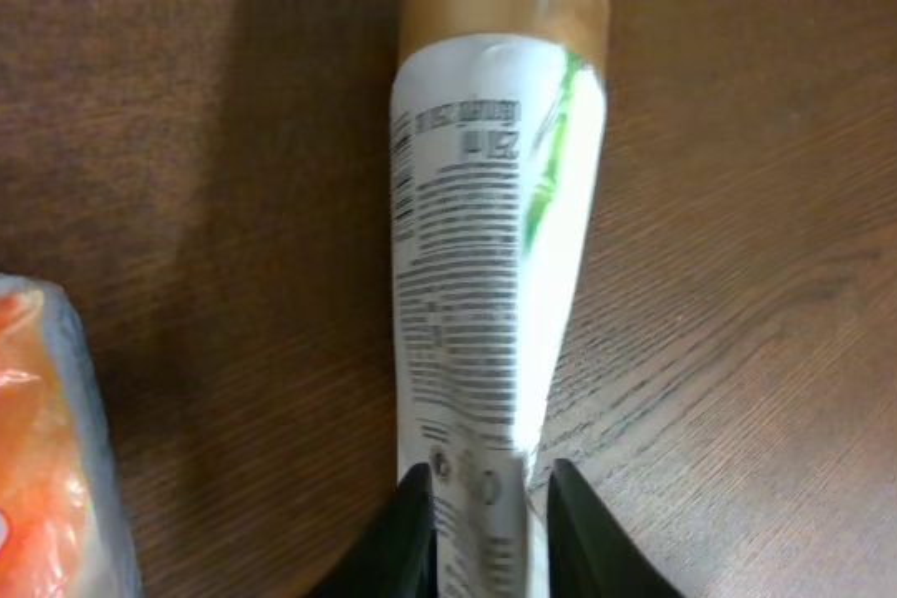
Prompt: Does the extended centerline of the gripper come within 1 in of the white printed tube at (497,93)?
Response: no

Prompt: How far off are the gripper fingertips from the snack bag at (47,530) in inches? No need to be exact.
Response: 3

